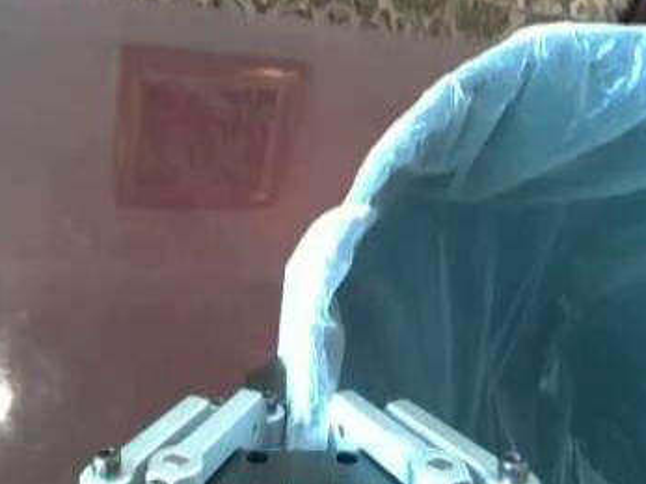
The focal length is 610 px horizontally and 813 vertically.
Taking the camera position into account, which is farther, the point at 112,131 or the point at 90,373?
the point at 112,131

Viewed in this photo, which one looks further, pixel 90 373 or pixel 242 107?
pixel 242 107

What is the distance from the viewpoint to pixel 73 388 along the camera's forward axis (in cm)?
47.4

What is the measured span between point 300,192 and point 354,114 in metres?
0.18

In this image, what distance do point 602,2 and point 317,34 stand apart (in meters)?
1.03

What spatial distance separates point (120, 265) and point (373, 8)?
3.146 feet

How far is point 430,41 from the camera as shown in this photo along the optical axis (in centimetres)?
104.6

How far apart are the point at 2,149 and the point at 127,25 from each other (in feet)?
0.87

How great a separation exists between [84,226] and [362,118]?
413 millimetres

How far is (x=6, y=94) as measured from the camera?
2.142 ft

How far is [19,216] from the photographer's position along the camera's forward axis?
55.8 cm

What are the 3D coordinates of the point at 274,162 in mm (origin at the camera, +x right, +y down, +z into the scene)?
(-60, -72, 728)

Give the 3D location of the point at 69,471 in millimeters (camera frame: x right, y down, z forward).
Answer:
(-186, 126, 434)

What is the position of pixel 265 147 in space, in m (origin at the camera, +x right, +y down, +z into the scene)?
(-0.073, -0.088, 0.742)

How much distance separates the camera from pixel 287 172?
726 mm

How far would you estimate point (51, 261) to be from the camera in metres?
0.54

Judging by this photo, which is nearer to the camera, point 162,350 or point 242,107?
point 162,350

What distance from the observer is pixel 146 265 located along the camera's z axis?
0.57 m

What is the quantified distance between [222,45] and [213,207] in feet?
0.88

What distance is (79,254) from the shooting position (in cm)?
55.6

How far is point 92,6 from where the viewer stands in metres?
0.81
